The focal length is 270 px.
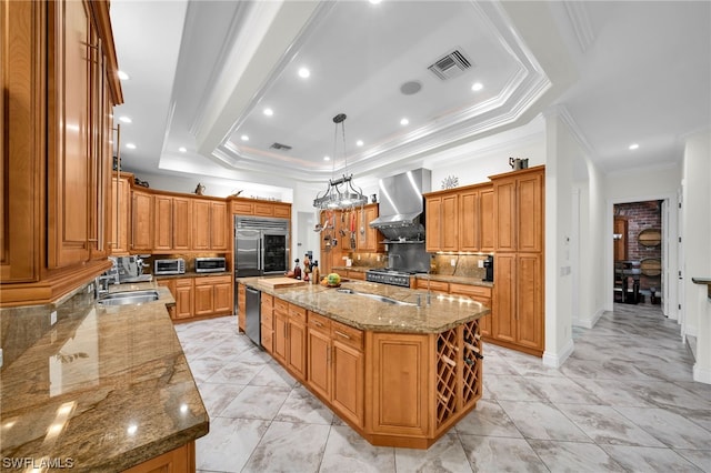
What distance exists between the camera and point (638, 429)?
2.06 metres

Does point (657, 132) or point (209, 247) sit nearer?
point (657, 132)

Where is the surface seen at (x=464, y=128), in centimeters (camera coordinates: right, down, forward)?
(151, -149, 368)

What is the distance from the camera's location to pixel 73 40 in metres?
0.90

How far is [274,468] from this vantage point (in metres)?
1.71

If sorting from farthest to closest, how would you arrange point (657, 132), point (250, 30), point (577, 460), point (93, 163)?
point (657, 132), point (250, 30), point (577, 460), point (93, 163)

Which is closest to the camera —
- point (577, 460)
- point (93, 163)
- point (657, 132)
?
point (93, 163)

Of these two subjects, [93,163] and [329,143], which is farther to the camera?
[329,143]

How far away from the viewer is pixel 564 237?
3342mm

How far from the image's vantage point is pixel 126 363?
49.3 inches

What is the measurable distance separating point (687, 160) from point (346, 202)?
4.83m

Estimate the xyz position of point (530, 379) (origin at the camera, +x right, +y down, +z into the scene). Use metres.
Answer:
(1.85, 1.51, 2.83)

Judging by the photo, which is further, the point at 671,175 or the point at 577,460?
the point at 671,175

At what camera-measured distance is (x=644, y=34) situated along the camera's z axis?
208 cm

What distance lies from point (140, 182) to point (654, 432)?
23.3 feet

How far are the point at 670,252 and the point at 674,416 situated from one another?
4.55m

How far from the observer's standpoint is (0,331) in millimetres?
1280

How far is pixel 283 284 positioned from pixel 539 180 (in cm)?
341

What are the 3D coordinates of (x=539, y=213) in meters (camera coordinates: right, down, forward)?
(2.28, -0.28, 3.31)

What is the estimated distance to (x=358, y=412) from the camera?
192 cm

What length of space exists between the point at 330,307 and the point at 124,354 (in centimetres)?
130

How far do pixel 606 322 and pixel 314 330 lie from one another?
551 centimetres

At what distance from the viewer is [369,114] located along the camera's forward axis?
142 inches
